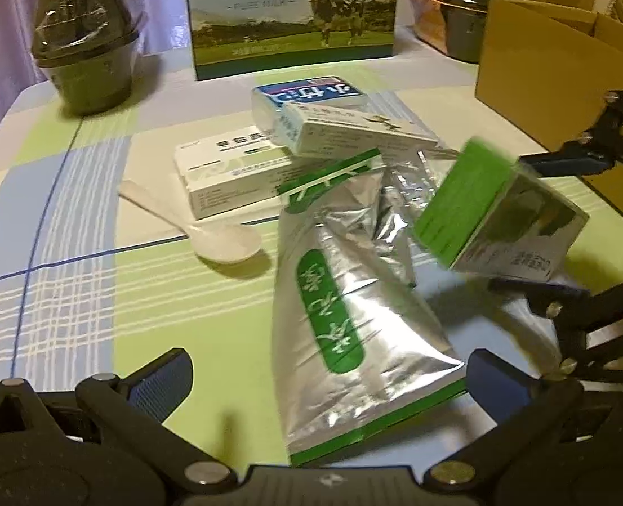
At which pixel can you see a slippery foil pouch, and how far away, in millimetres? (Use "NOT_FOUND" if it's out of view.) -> x=350, y=298, 187 mm
